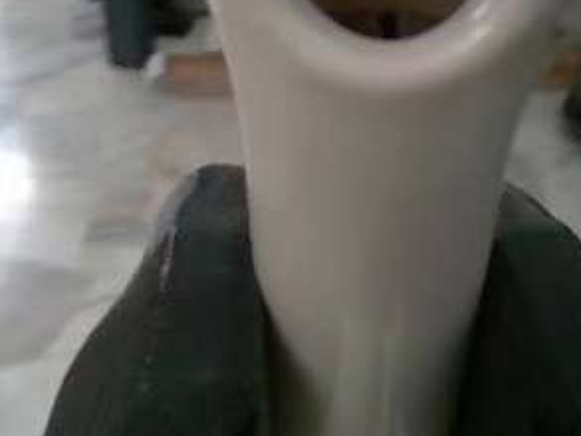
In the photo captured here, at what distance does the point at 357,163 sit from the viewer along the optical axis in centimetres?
5.9

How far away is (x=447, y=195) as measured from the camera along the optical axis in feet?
0.20

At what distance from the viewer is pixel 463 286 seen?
0.07 m

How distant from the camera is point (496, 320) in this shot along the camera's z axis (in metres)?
0.07

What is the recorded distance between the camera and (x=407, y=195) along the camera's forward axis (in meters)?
0.06
